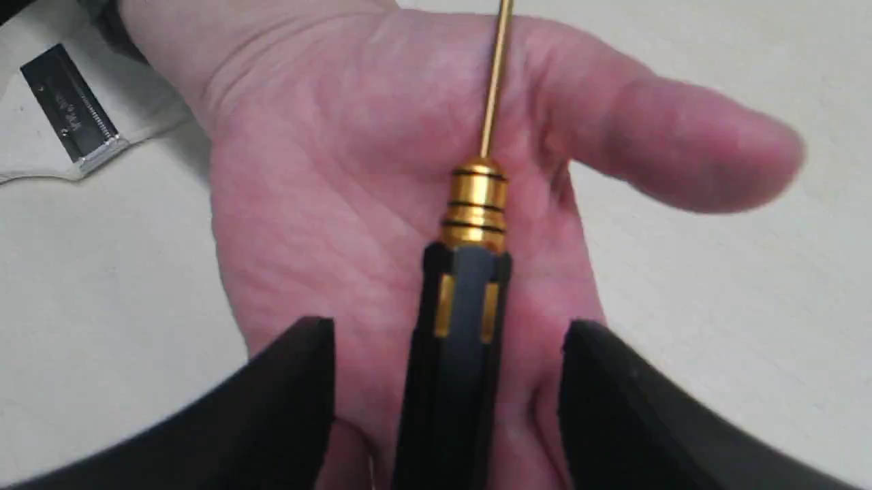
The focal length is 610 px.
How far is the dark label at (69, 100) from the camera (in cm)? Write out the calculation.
Real size ≈ 2.8 cm
Edge pixels: (46, 115), (89, 89)
Apparent size = sqrt((89 - 46)^2 + (115 - 89)^2) = 50 px
Distance = focal length * real size / apparent size = 610 * 2.8 / 50 = 34.2 cm
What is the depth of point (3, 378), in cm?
28.2
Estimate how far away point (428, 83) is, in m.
0.120
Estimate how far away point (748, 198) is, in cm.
9.0
